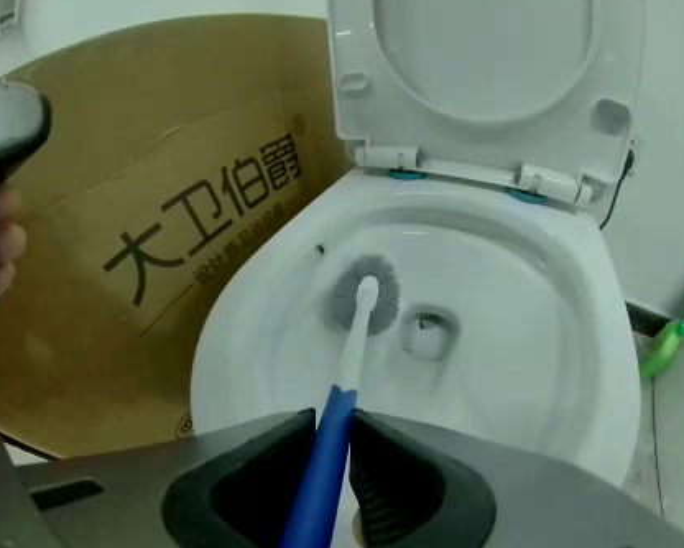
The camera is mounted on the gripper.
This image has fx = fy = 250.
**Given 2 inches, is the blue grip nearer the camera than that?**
No.

